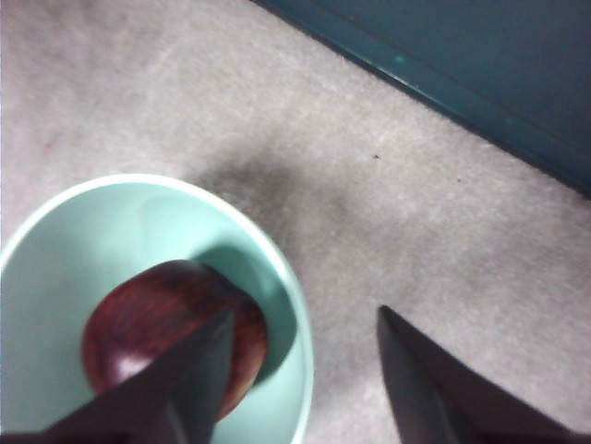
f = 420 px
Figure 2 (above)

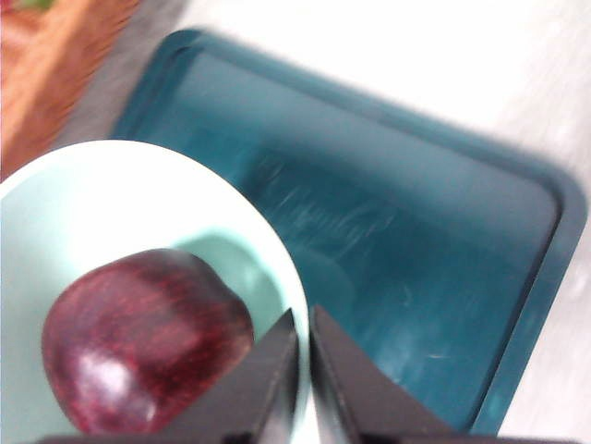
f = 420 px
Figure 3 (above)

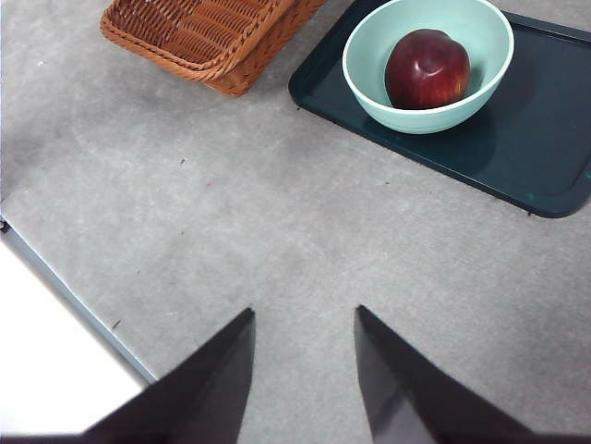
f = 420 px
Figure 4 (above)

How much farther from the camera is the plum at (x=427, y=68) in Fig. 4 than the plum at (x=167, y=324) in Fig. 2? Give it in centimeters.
16.7 cm.
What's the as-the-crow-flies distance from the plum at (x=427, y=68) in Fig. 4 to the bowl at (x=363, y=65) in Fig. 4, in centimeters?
5.9 cm.
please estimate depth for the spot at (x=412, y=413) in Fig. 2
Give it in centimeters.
9.3 cm.
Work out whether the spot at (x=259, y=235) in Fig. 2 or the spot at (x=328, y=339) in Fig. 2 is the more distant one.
The spot at (x=328, y=339) in Fig. 2.
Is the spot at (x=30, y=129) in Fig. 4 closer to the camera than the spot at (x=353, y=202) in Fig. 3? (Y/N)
N.
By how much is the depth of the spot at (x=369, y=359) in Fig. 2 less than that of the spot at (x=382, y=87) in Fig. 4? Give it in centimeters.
18.1 cm.
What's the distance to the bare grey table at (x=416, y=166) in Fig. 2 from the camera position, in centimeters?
17.0 cm.
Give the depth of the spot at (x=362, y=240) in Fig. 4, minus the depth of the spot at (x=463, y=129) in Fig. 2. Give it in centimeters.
15.1 cm.
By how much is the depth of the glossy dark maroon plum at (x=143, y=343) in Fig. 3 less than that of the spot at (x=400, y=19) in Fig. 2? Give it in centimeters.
5.3 cm.
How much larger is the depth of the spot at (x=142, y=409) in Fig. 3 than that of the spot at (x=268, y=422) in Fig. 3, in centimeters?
3.8 cm.
